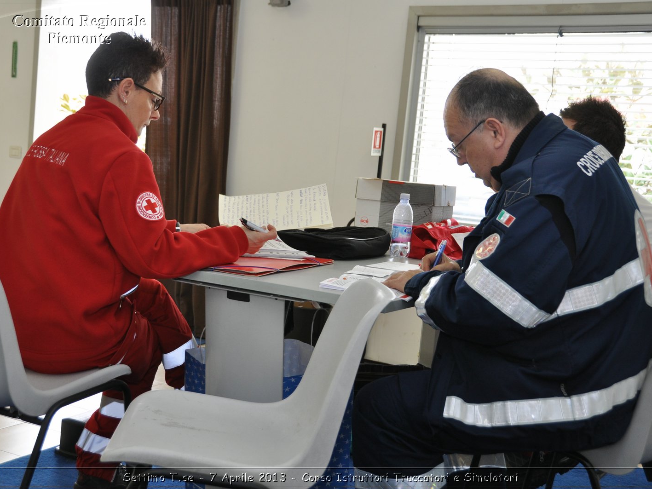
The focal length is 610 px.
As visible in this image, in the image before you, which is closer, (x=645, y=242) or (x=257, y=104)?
(x=645, y=242)

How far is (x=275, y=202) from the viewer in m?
2.27

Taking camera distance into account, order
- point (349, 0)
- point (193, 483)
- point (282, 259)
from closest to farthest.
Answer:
point (193, 483) → point (282, 259) → point (349, 0)

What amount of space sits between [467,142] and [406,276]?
1.24 feet

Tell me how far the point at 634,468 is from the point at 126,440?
1.02 metres

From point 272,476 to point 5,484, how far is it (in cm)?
126

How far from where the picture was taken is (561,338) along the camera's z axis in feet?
4.00

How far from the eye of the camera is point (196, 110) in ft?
13.6

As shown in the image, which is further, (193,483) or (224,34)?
(224,34)

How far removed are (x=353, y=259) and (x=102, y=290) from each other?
32.3 inches

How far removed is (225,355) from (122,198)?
1.57 ft

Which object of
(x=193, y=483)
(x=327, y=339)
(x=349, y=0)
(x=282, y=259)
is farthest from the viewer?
(x=349, y=0)

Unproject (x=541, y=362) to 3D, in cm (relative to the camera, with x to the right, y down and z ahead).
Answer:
(44, 24, 123)

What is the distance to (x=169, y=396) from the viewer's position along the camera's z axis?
139 centimetres

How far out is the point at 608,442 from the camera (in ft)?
4.12

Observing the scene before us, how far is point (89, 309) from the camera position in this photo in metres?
1.50

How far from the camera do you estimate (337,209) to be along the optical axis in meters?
3.91

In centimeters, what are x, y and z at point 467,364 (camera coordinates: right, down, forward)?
(30, 25, 129)

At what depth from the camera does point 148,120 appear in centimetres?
185

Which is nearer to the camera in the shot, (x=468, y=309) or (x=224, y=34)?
(x=468, y=309)

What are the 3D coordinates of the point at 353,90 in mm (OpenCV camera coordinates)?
(171, -971, 3845)

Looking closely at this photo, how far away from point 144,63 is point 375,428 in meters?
1.21

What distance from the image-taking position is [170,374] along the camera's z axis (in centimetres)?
190
